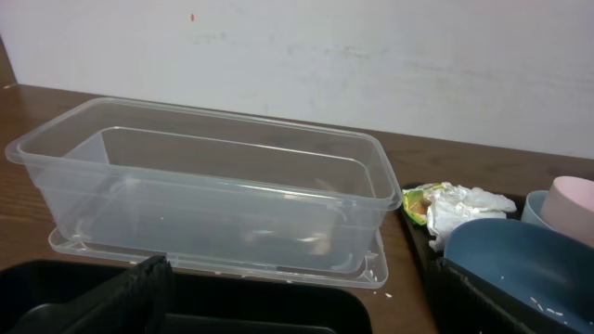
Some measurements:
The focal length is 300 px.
Query: How far are the gripper fingertips from the pink cup at pixel (568, 205) in centimetres? Round it.
Result: About 36 cm.
Query: How far are the gripper fingertips from the dark-blue bowl at pixel (524, 258) in centimetres? Round it.
Result: About 34 cm.
